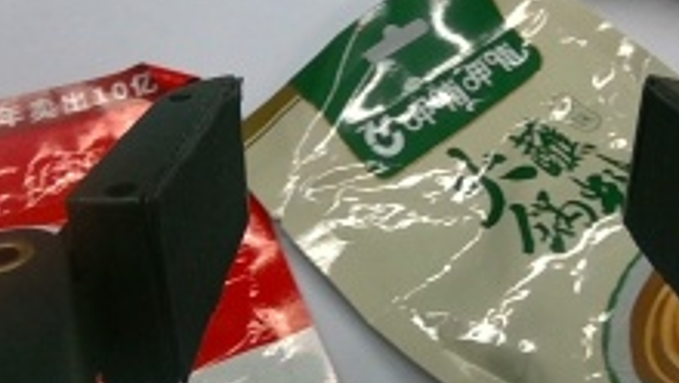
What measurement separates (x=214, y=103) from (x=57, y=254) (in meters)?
0.033

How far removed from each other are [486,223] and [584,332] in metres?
0.040

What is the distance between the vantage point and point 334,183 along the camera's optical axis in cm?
19.2

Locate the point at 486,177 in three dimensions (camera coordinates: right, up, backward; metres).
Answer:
(0.043, 0.004, -0.193)

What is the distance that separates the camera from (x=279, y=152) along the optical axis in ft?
0.650

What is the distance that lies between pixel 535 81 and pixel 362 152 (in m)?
0.063

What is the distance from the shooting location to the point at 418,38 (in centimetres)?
21.1

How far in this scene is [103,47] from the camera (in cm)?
23.4

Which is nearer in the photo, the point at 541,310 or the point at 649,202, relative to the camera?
the point at 649,202

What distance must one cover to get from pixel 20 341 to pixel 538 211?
0.466ft

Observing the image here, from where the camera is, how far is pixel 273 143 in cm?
20.0

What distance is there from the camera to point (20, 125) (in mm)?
199

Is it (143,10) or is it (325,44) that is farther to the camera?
(143,10)

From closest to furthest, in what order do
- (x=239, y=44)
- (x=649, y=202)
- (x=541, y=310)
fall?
(x=649, y=202) → (x=541, y=310) → (x=239, y=44)

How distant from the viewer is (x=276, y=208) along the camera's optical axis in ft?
0.625

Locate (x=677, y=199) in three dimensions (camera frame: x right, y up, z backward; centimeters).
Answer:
(4.9, -0.1, -9.3)

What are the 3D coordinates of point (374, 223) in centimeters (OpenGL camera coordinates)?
(1.0, -0.9, -18.7)

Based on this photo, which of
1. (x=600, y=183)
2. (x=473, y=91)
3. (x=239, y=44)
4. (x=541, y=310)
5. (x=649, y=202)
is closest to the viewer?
(x=649, y=202)

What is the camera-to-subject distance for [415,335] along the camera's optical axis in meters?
0.170

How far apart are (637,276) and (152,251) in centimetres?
12.7

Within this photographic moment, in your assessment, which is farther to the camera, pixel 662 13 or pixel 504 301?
pixel 662 13

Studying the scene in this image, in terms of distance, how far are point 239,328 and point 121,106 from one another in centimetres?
7.8

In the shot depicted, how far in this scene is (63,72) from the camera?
22.7cm
